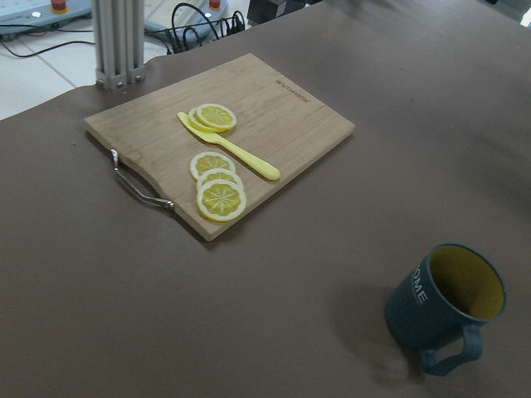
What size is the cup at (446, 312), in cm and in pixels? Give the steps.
Physical size: about 11.8 cm
Edges: (412, 349), (491, 264)
Size in the image = sqrt((491 - 412)^2 + (349 - 264)^2) = 116 px
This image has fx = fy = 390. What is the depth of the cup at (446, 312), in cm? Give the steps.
Depth = focal length * physical size / size in the image = 390 * 11.8 / 116 = 39.7 cm
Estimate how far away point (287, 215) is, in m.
0.491
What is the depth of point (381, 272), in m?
0.467
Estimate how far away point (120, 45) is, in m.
0.523
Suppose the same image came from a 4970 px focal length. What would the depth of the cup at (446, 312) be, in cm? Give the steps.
Depth = focal length * physical size / size in the image = 4970 * 11.8 / 116 = 505.6 cm
